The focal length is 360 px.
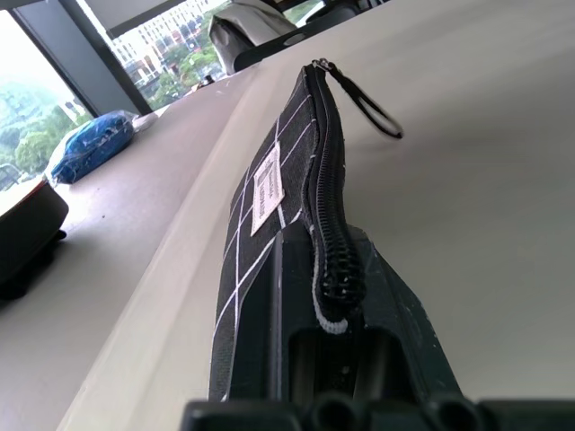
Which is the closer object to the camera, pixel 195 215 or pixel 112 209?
pixel 195 215

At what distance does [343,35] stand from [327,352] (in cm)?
56.4

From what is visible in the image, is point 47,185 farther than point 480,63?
Yes

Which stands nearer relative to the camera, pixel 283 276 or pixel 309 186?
pixel 283 276

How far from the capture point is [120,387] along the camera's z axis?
18.4 cm

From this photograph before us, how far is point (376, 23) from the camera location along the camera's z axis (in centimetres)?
49.7

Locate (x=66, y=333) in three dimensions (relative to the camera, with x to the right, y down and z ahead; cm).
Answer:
(-15.3, 7.9, 24.3)

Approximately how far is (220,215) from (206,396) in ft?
0.47

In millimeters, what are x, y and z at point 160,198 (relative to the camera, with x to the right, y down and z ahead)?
(-128, -21, 357)

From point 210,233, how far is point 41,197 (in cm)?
20.2

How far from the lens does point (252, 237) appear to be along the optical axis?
5.62 inches

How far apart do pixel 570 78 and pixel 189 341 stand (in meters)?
0.28

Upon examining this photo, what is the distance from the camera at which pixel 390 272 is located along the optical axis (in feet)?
0.24

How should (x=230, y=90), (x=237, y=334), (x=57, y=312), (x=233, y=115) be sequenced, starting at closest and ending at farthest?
1. (x=237, y=334)
2. (x=57, y=312)
3. (x=233, y=115)
4. (x=230, y=90)

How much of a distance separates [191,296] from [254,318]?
0.536 feet

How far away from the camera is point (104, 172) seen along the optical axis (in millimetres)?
536

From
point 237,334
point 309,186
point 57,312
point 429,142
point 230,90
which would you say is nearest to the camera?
point 237,334

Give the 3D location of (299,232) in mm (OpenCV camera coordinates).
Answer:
(3, 3, 82)

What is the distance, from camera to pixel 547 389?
10.8cm

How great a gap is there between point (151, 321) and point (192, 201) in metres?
0.13

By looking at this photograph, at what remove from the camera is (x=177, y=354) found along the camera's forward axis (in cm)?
18.6

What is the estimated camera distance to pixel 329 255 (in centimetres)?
7.0

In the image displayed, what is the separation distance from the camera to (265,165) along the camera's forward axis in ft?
0.56
